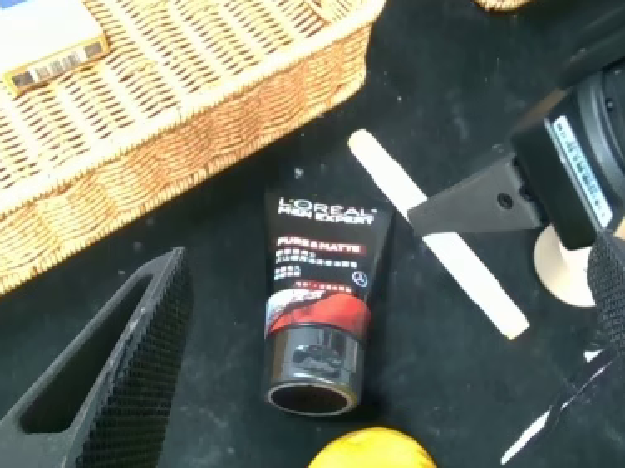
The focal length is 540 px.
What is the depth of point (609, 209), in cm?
18.2
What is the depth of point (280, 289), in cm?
26.7
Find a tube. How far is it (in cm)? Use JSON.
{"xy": [326, 234], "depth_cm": 29.5}
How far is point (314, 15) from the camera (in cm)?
35.8
